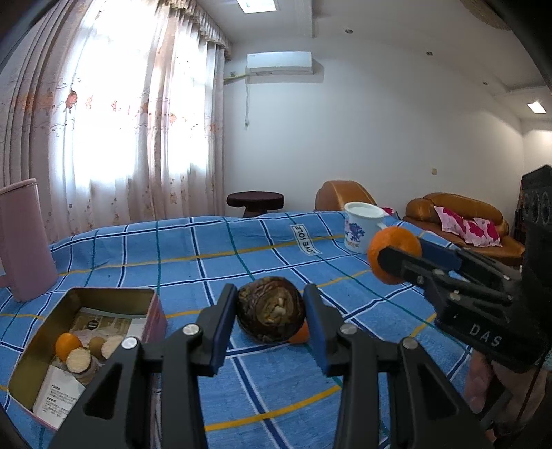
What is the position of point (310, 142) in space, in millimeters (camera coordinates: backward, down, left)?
(-2313, -1125, -486)

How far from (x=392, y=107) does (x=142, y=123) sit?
8.879 feet

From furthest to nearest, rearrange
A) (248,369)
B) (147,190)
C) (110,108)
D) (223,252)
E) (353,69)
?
(353,69), (147,190), (110,108), (223,252), (248,369)

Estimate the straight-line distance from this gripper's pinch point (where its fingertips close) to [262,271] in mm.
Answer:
233

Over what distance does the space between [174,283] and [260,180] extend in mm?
2358

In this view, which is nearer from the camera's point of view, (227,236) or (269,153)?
(227,236)

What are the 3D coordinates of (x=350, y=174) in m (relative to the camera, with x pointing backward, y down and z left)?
(-2.362, -0.751, -0.973)

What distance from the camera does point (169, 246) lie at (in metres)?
0.389

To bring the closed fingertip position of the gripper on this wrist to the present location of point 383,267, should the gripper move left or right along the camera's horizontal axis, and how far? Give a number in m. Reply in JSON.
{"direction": "right", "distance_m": 0.082}

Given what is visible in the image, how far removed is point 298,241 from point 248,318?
37.3 centimetres

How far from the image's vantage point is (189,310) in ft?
0.834

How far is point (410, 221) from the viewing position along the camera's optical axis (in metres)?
2.145

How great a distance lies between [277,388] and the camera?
6.10 inches

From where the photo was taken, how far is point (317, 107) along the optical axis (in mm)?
2155

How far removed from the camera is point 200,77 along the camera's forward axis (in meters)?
1.640

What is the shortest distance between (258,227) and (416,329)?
1.175 ft

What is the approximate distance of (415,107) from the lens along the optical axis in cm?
188.5

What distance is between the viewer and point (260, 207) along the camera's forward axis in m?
2.132

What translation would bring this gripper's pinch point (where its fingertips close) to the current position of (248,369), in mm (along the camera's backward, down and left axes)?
(-45, 94, 21)

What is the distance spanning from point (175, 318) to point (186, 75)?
2.075 metres

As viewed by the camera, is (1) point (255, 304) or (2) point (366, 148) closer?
(1) point (255, 304)

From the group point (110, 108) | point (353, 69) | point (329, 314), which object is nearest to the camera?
point (329, 314)

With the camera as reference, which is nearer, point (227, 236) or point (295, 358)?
point (295, 358)

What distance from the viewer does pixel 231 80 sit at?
2150mm

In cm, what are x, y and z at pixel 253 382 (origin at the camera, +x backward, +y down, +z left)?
(-16.1, 13.5, 1.5)

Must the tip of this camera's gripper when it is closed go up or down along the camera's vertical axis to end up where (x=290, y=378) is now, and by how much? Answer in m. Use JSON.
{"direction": "down", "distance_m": 0.099}

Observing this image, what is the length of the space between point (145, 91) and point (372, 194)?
8.465 feet
